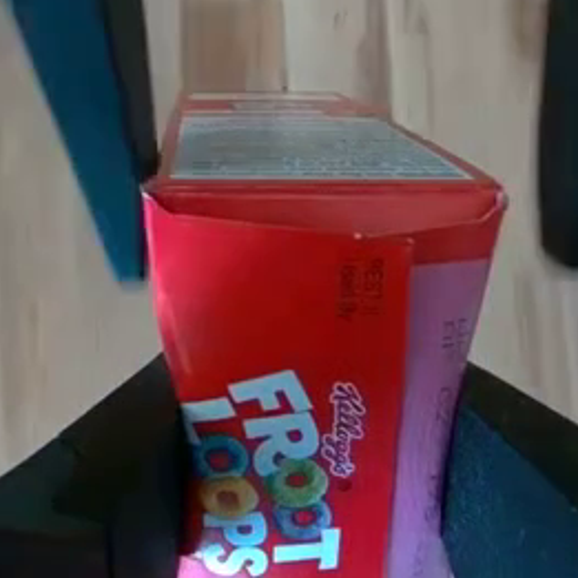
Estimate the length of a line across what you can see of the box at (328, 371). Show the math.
Actual span ≈ 3.4 cm
Edge pixels: (174, 374), (462, 370)
Apparent span = √((462 - 174)² + (374 - 370)²) = 288 px
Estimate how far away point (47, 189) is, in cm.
27.9
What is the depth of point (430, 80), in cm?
30.4
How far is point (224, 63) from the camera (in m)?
0.293
